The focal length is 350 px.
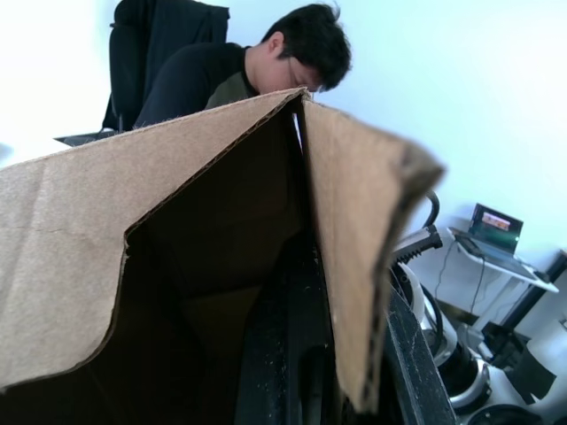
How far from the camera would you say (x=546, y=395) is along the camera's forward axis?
307 millimetres

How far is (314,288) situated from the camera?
0.07 m

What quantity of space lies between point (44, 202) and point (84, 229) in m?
0.01

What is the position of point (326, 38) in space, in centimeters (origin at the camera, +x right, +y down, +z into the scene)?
(10.5, -42.7, 85.7)

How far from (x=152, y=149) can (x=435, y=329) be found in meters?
0.30

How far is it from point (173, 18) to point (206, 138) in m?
1.10

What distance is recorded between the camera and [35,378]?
53mm

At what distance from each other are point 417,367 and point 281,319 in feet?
0.09

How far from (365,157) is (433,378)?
41 millimetres

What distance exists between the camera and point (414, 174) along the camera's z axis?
0.150 feet

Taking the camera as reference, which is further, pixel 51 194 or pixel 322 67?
pixel 322 67

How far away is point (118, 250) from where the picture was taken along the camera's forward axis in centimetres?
5.8

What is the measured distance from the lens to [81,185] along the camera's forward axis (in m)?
0.06

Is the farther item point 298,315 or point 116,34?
point 116,34

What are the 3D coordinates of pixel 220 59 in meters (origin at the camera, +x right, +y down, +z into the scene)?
(-0.166, -0.394, 0.901)

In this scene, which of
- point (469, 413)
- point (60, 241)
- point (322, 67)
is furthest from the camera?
point (322, 67)

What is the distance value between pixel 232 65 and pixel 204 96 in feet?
0.36

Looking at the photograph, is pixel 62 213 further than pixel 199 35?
No

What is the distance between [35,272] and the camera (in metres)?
0.06

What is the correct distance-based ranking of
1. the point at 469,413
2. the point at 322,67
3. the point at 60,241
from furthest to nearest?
1. the point at 322,67
2. the point at 469,413
3. the point at 60,241

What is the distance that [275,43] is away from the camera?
0.88 metres

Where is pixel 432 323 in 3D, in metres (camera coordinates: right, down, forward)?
(0.127, 0.096, 0.296)

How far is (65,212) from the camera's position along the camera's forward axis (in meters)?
0.06
